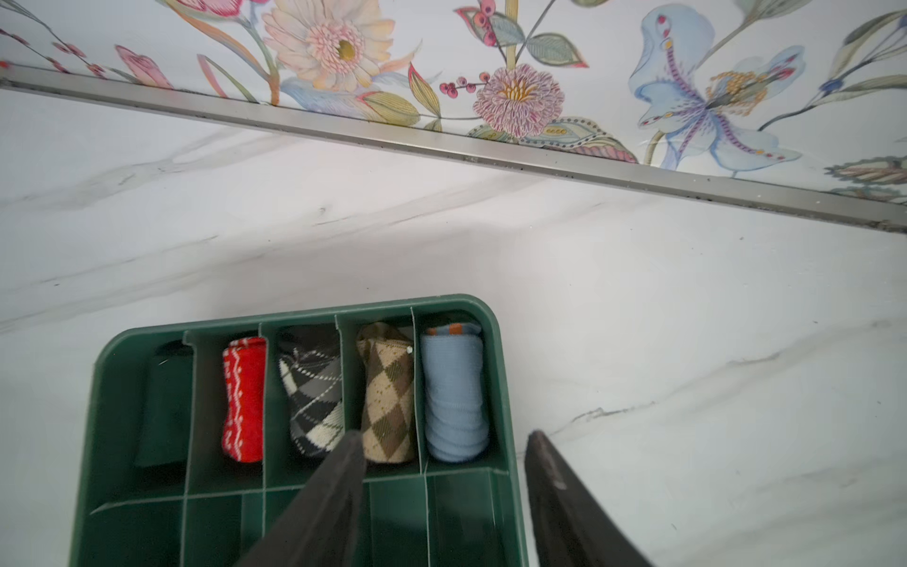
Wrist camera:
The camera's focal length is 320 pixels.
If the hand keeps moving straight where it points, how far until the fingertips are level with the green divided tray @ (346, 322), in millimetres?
146 mm
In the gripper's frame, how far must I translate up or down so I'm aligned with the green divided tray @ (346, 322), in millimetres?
down 61 mm
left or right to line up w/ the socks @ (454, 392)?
right
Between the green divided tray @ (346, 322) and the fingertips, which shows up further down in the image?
the fingertips
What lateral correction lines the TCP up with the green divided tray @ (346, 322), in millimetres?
left 73 mm
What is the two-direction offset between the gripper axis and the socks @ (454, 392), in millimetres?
right 12 mm; down 99 mm
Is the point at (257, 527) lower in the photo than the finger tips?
yes
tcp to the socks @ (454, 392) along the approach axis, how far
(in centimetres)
11.3 cm
